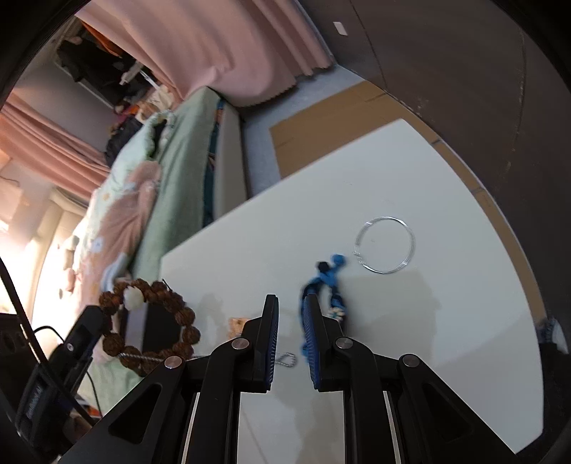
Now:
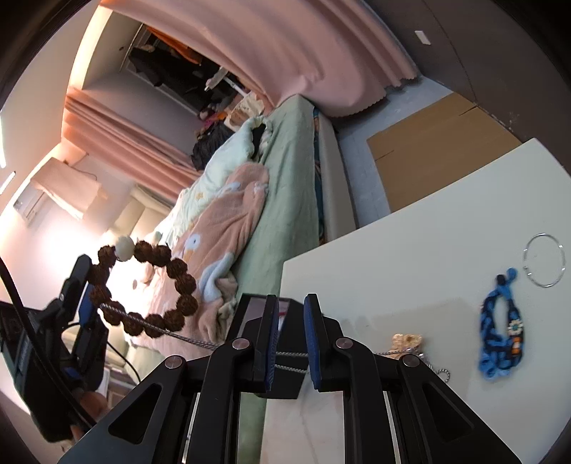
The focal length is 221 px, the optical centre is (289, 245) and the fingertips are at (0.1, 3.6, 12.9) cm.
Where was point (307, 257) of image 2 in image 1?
[180, 251]
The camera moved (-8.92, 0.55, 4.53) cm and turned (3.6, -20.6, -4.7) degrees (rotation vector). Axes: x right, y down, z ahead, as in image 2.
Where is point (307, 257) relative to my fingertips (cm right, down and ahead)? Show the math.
In image 1: (180, 251)
Lens distortion: too large to triangulate
Depth by eye ~ 33.8 cm
Right of the camera ~ 2.9 cm
Down from the camera ~ 1.8 cm
Offset = (right, down, depth) - fingertips = (2.9, 1.8, 33.8) - (0.1, 3.6, 12.9) = (2.8, -1.8, 20.9) cm
If I closed now, would that point be between the fingertips? no
